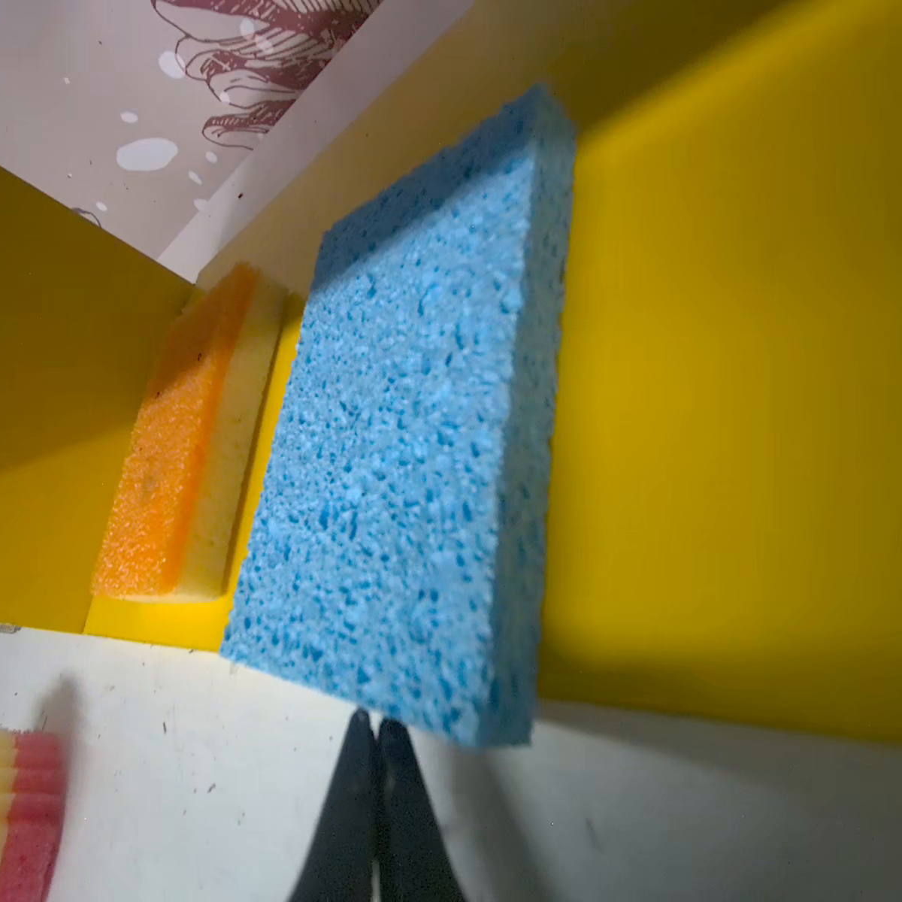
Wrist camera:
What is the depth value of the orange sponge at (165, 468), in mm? The orange sponge at (165, 468) has a depth from the camera of 176 millimetres.
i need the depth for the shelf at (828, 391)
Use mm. The depth of the shelf at (828, 391) is 67 millimetres.
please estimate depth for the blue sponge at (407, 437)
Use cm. The range from the camera to the blue sponge at (407, 437) is 9.9 centimetres.
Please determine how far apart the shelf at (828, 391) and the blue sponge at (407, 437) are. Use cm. Between the shelf at (828, 391) and the blue sponge at (407, 437), the distance is 6.3 centimetres.
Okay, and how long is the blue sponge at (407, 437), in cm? The estimate for the length of the blue sponge at (407, 437) is 12.0 centimetres.
